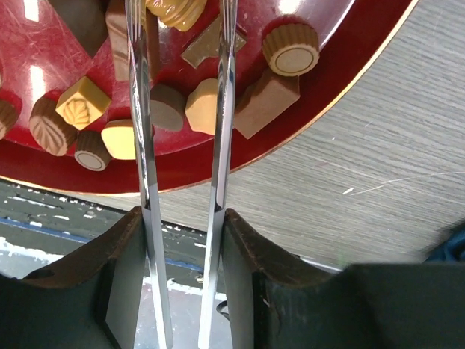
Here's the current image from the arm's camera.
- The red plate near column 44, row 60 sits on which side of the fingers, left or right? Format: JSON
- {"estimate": "left"}
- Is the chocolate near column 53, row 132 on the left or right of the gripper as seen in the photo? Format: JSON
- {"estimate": "left"}
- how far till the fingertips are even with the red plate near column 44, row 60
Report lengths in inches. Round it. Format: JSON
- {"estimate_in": 3}
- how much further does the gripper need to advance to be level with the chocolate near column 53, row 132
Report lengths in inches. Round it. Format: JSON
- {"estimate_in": 2}
